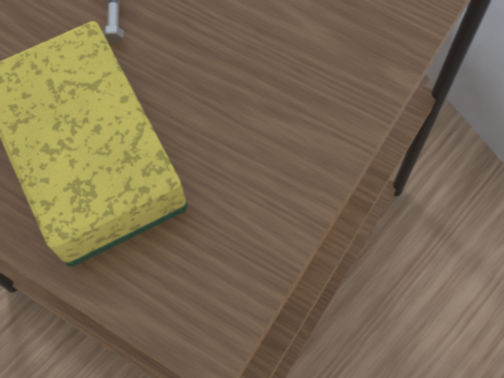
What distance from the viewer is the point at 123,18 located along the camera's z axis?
1.275 feet

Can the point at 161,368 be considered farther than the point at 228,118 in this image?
Yes

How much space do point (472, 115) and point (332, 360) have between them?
11.97 inches

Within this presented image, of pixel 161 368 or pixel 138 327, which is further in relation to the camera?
pixel 161 368

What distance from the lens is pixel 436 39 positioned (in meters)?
0.38

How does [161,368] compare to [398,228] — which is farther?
[398,228]

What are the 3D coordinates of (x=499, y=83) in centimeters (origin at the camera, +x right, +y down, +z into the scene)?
(24.2, -10.3, 72.5)

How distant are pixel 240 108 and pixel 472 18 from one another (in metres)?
0.20

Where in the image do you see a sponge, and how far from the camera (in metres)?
[83,146], 0.326 metres

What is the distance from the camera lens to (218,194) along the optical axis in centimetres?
35.2

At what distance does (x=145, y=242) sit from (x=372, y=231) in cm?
46.4

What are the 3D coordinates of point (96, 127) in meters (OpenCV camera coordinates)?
(-0.069, -0.027, 0.329)

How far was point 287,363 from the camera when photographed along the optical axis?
0.72 m

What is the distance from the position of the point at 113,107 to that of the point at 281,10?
0.11 metres

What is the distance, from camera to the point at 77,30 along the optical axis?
34.7 centimetres

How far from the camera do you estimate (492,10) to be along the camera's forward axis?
2.199 ft

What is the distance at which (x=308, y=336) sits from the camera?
725 mm

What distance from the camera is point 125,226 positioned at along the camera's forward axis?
0.33 metres
